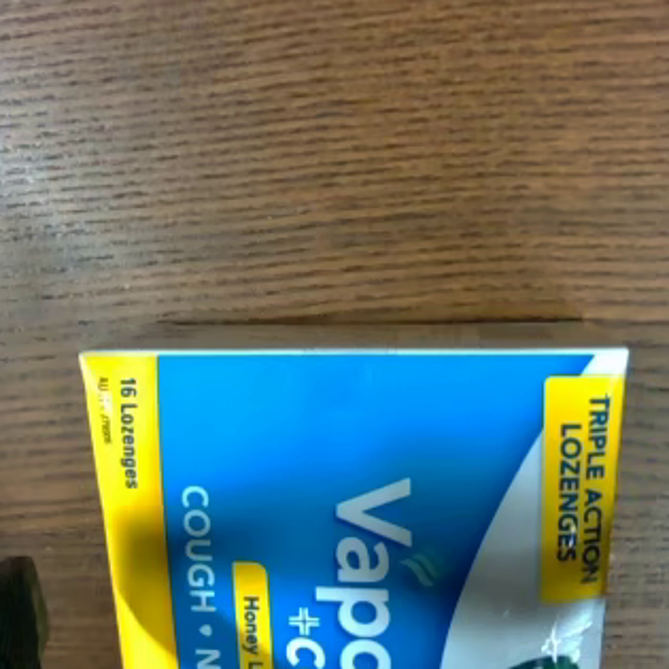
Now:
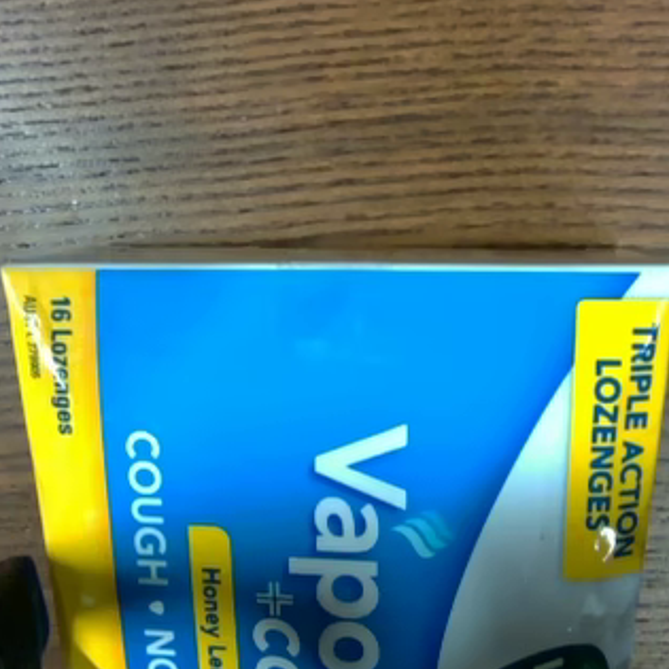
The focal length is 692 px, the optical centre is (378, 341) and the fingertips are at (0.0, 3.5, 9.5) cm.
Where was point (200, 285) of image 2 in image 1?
[243, 369]
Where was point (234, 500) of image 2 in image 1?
[269, 540]
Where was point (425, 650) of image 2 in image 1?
[429, 663]
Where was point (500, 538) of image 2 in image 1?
[487, 569]
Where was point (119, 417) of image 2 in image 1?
[176, 474]
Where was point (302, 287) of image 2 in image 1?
[324, 370]
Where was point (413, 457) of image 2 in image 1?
[415, 504]
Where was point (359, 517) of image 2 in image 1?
[373, 553]
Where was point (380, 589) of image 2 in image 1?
[390, 612]
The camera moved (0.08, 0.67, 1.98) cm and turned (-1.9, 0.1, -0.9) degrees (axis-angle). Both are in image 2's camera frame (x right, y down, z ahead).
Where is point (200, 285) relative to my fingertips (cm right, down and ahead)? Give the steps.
Same point in image 1: (243, 369)
Lens distortion: small
Corrected for the turn = (243, 369) rotated by (1.9, -0.1, 0.9) degrees = (242, 344)
Disparity in y = 344 - 285 = 59 px
Pixels from centre = 344 - 341 = 3 px
Depth = (focal length · move down - pixels from centre · move ahead) / disparity = (692 · 0.67 - 3 · 1.98) / 59 = (463.64 - 5.94) / 59 = 457.7 / 59 = 7.8 cm
Right of the camera = (x - centre x) · depth / focal length = (200 - 378) · 7.8 / 692 = -2.0 cm
Down from the camera = (y - centre y) · depth / focal length = (285 - 341) · 7.8 / 692 = -0.6 cm
Offset = (right, down, depth) - fingertips = (-2.0, -0.6, 7.8) - (0.0, 3.5, 9.5) = (-2.0, -4.1, -1.7) cm
Would closing now pinch that exact spot? no
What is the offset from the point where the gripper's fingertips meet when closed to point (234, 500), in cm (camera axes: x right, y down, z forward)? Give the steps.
Same point in image 1: (269, 540)
Lens distortion: small
Corrected for the turn = (269, 540) rotated by (1.9, -0.1, 0.9) degrees = (266, 514)
Disparity in x = 266 - 234 = 32 px
Pixels from centre = 266 - 378 = -112 px
Depth = (focal length · move right - pixels from centre · move ahead) / disparity = (692 · 0.08 - (-112) · 1.98) / 32 = (55.36 - (-221.76)) / 32 = 277.12 / 32 = 8.7 cm
Right of the camera = (x - centre x) · depth / focal length = (234 - 378) · 8.7 / 692 = -1.8 cm
Down from the camera = (y - centre y) · depth / focal length = (500 - 341) · 8.7 / 692 = 2.0 cm
Offset = (right, down, depth) - fingertips = (-1.8, 2.0, 8.7) - (0.0, 3.5, 9.5) = (-1.8, -1.5, -0.8) cm
Would closing now pinch that exact spot? maybe
